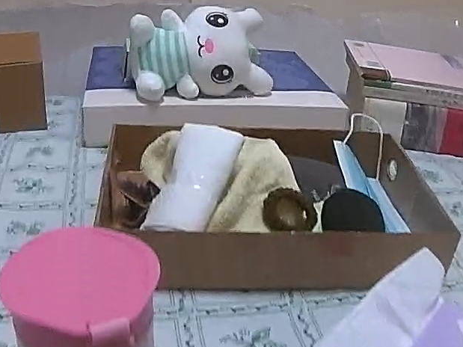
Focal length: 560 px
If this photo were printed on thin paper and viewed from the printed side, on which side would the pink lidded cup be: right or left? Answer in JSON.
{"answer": "left"}
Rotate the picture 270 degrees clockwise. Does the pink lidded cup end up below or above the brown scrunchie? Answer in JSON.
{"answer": "below"}
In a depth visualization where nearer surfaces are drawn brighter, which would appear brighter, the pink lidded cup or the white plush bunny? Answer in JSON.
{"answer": "the pink lidded cup"}
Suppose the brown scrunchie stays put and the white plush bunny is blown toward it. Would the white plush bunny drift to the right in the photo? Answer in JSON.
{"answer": "yes"}
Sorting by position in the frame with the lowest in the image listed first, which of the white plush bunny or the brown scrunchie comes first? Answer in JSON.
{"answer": "the brown scrunchie"}
